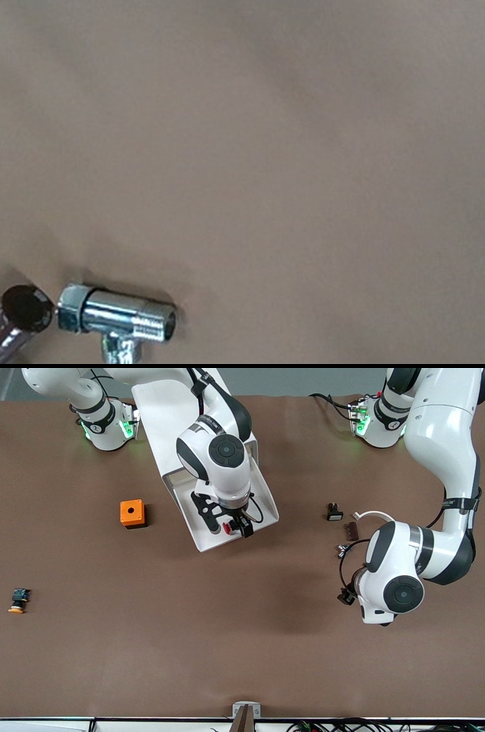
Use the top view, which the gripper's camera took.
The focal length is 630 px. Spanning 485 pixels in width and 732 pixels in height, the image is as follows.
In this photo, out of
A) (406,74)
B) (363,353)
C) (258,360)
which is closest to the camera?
(406,74)

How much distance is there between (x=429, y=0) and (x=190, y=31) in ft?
0.33

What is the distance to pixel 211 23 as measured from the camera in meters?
0.27

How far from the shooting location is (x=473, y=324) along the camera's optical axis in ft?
0.89

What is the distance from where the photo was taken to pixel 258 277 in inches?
11.78

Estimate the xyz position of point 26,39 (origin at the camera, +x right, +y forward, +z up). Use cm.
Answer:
(-10.3, 29.9, 6.8)

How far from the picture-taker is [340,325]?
0.29 meters

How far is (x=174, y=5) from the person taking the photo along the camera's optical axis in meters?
0.27

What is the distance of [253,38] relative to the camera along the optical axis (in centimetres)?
26.2

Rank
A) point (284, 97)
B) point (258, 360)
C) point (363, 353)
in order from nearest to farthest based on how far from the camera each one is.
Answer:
1. point (284, 97)
2. point (363, 353)
3. point (258, 360)

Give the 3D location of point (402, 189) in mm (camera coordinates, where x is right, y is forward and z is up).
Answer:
(67, 262, -3)

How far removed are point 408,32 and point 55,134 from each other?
0.18m

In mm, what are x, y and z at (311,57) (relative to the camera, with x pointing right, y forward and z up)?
(29, 256, 51)

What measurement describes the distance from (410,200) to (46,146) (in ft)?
0.59

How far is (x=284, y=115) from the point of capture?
0.879 feet

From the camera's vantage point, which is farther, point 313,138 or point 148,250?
point 148,250

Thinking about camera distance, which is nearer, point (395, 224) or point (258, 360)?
point (395, 224)

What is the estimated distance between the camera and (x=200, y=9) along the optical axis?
26.5cm

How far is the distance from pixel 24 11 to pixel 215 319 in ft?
0.57

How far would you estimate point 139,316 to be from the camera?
31.1cm

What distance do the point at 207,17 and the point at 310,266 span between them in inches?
4.75

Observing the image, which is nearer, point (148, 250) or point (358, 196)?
point (358, 196)

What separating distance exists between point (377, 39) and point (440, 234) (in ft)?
0.28
